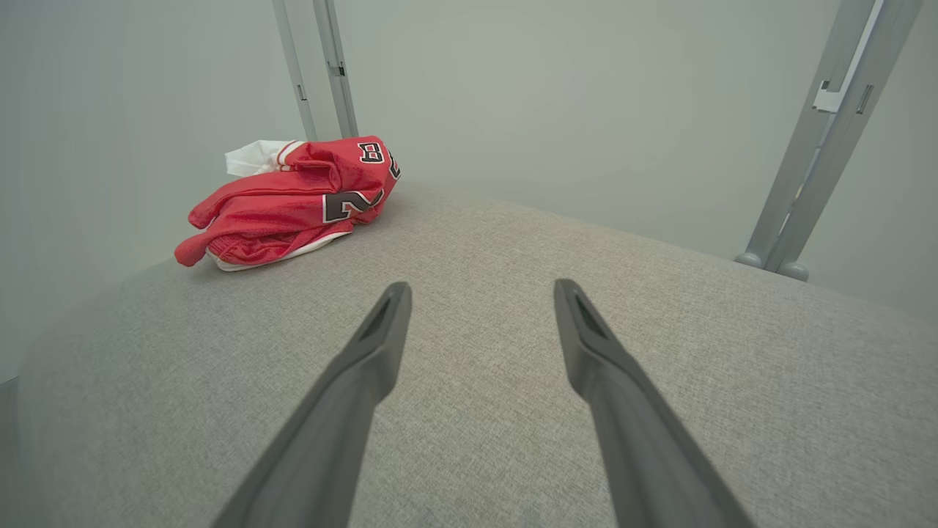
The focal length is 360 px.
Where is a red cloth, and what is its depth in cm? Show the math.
Pixel: (272, 211)
Opposite edges: (179, 244), (393, 161)
Size in the image = sqrt((393 - 179)^2 + (244 - 161)^2) = 230 px
Real size: about 22.5 cm
Distance from the camera = focal length * real size / size in the image = 360 * 22.5 / 230 = 35.2 cm
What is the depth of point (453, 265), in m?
0.34
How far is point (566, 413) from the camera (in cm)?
20.4
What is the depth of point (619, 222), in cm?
69.5
